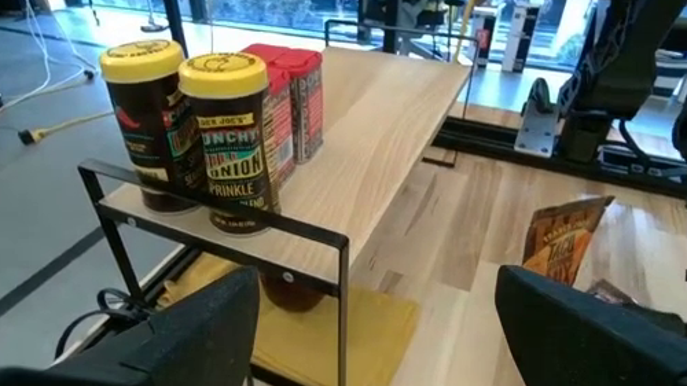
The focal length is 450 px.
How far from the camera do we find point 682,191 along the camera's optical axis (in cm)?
59.5

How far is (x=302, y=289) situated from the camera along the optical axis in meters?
0.402

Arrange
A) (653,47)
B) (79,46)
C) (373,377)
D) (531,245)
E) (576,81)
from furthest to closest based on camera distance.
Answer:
(79,46) > (576,81) > (653,47) > (531,245) > (373,377)

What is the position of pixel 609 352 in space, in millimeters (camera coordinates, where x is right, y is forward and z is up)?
(41, 68, -25)

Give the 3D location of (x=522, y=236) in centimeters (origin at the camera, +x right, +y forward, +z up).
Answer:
(21.0, 52.6, -5.2)

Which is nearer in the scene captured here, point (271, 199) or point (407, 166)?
point (271, 199)

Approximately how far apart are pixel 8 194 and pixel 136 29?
2.123 metres

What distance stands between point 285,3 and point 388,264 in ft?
10.749

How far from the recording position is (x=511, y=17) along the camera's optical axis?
312.3 centimetres

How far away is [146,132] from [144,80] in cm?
3.4

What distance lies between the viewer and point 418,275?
0.473 meters

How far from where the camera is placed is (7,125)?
236.2 centimetres

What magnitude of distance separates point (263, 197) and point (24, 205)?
1992 millimetres

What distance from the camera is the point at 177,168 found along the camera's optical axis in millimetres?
290

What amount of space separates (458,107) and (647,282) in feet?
1.368

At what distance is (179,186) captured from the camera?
0.294 m

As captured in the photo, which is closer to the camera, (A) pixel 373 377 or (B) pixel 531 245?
(A) pixel 373 377

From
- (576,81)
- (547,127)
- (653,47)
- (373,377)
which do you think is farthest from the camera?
(547,127)

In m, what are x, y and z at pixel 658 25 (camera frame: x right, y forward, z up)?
(0.339, 0.494, 0.180)

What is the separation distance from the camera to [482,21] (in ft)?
10.237

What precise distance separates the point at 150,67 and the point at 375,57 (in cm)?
38.3

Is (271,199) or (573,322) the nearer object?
(573,322)

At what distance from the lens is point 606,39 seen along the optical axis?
1.824ft
